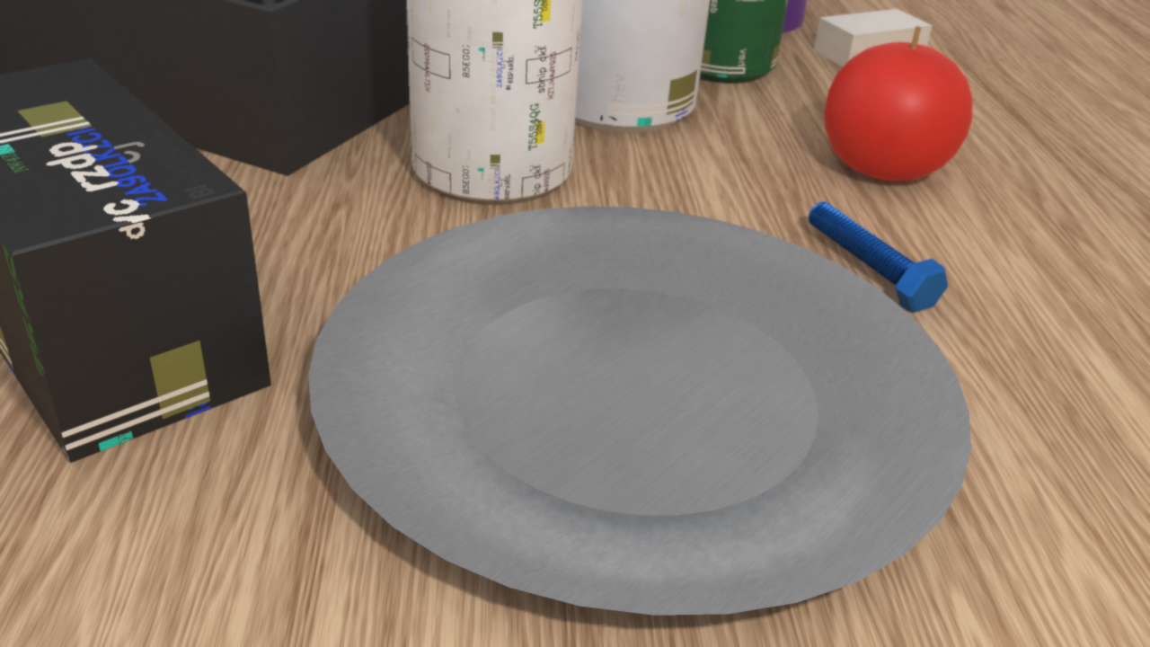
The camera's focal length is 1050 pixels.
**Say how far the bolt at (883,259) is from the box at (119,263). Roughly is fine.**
0.28m

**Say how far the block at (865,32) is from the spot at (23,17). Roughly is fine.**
0.46m

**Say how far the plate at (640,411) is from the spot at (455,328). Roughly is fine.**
0.07m

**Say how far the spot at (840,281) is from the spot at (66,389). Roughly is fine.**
0.27m

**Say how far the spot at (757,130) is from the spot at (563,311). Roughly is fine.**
0.21m

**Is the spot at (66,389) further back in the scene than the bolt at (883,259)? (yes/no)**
No

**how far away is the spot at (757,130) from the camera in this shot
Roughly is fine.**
0.55m

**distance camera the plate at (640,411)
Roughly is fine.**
0.34m

